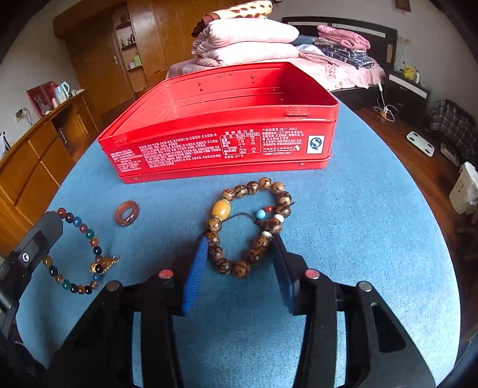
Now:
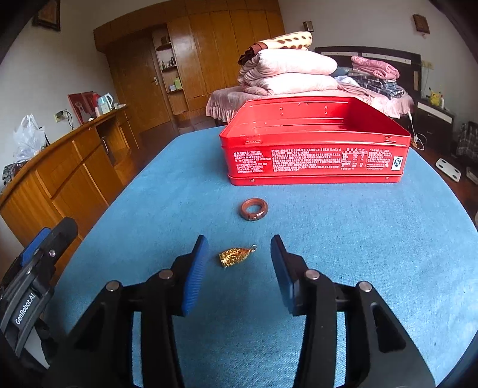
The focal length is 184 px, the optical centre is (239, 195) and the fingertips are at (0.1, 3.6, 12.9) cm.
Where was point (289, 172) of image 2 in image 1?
[165, 167]
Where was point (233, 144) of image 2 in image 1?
[107, 145]
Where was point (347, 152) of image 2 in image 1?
[227, 137]
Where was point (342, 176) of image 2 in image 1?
[230, 166]
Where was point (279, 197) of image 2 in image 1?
[157, 196]
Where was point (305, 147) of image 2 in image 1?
[171, 138]
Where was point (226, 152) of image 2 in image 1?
[106, 154]
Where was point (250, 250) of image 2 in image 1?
[114, 261]
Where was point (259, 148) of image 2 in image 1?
[128, 146]
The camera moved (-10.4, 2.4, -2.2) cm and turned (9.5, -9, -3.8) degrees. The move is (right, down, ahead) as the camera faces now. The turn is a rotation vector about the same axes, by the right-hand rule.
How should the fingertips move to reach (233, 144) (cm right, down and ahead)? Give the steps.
In image 1: (107, 145)
Lens distortion: too large to triangulate
Depth by eye ~ 20.0 cm
Right of the camera ~ -0.6 cm
Down from the camera ~ -5.8 cm
Offset = (right, down, depth) - fingertips = (-0.6, -5.8, 20.0) - (0.1, 3.6, 12.9) = (-0.7, -9.4, 7.1) cm
Between the fingers? no
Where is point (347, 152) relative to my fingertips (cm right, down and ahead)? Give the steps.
In image 1: (227, 137)
Lens distortion: too large to triangulate
Depth by eye ~ 17.5 cm
Right of the camera ~ 12.0 cm
Down from the camera ~ -4.8 cm
Offset = (right, down, depth) - fingertips = (12.0, -4.8, 17.5) - (0.1, 3.6, 12.9) = (11.9, -8.4, 4.6) cm
Between the fingers? no
